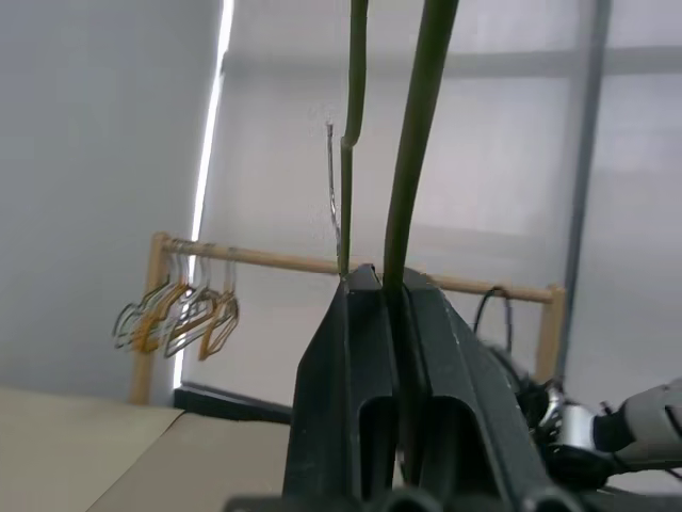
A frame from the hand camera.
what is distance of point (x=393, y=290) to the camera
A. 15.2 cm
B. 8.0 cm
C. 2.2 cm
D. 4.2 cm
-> B
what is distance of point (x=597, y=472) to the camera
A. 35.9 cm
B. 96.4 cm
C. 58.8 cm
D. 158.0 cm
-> A
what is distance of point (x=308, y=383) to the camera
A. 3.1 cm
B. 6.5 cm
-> B
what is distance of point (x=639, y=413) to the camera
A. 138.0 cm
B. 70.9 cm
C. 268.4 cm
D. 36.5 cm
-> D
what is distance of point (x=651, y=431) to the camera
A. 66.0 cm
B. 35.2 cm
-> B
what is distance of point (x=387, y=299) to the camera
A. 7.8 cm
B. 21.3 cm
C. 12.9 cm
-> A
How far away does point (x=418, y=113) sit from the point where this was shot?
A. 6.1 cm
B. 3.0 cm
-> A
